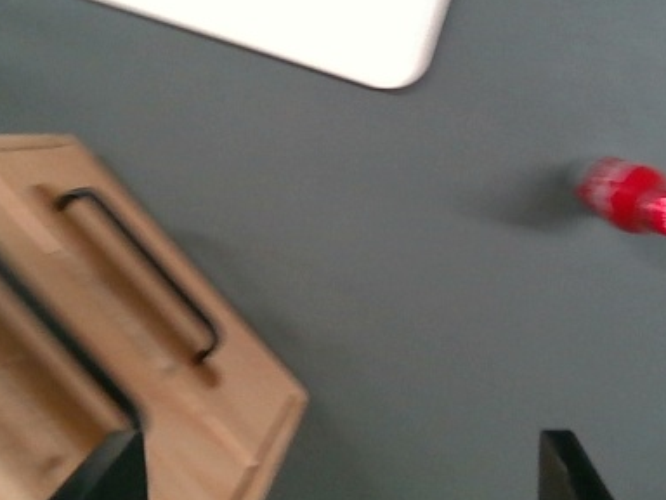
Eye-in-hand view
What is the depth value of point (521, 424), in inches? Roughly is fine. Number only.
26
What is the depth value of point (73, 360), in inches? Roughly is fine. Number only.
15
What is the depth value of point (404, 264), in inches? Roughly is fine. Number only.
25
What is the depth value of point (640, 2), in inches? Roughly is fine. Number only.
22
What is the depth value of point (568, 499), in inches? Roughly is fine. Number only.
5
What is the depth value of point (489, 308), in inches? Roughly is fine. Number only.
25
